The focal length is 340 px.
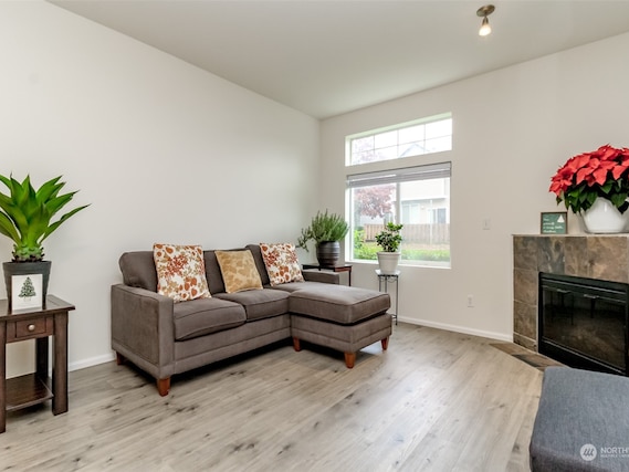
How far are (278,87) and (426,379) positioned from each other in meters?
3.27

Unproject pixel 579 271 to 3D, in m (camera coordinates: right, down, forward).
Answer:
(2.03, 0.27, 2.64)

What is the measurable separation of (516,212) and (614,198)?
85 cm

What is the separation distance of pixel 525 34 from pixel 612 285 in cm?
206

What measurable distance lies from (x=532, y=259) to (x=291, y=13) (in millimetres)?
2872

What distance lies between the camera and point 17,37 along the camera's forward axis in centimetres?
228

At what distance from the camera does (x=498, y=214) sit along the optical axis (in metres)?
3.41

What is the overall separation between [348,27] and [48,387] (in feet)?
10.6

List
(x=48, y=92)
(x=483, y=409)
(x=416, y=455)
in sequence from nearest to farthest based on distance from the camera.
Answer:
(x=416, y=455) → (x=483, y=409) → (x=48, y=92)

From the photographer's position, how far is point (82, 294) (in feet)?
8.49

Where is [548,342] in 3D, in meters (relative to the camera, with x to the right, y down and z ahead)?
(1.98, 0.90, 2.91)

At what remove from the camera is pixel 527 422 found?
1.89 metres

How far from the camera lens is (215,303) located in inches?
99.7

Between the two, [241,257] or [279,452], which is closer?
[279,452]

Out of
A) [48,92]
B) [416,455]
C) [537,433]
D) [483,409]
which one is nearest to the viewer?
[537,433]

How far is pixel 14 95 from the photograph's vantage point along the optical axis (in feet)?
7.48

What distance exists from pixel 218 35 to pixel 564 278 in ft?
11.4

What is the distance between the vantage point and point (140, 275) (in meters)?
2.59

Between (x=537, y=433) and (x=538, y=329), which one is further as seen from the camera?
(x=538, y=329)

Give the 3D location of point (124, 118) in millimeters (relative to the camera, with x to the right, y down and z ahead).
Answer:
(-1606, -989, 2830)

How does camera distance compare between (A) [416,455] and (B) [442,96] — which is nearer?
(A) [416,455]

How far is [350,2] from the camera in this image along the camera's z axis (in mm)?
2413

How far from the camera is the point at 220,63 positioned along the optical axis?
329 cm
